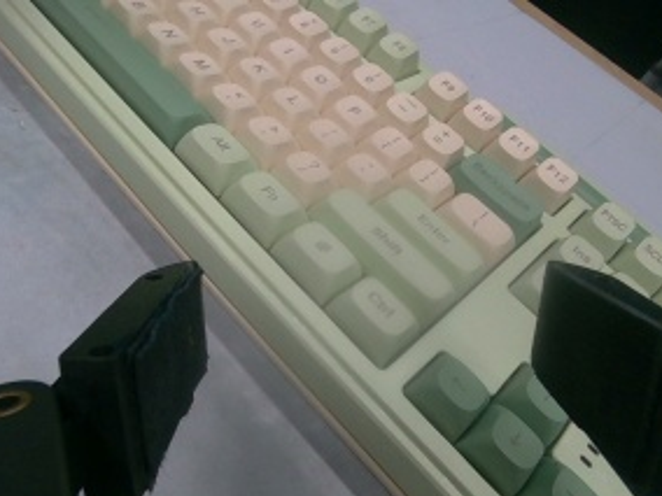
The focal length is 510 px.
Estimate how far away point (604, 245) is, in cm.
18.4
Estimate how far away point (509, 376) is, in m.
0.146
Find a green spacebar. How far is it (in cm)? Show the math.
Pixel: (148, 87)
Endpoints: (104, 78), (139, 43)
Span in pixels = √((139 - 104)² + (78 - 43)²) = 49 px
Physical span ≈ 1.7 cm
Distance from the camera = focal length · physical span / span in pixels = 510 · 1.7 / 49 = 17.7 cm
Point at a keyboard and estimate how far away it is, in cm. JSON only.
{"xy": [374, 208], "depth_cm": 16.5}
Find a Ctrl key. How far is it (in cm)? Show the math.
Pixel: (367, 310)
Endpoints: (347, 292), (403, 348)
Span in pixels = √((403 - 347)² + (348 - 292)²) = 79 px
Physical span ≈ 2.1 cm
Distance from the camera = focal length · physical span / span in pixels = 510 · 2.1 / 79 = 13.6 cm
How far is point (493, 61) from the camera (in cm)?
33.0
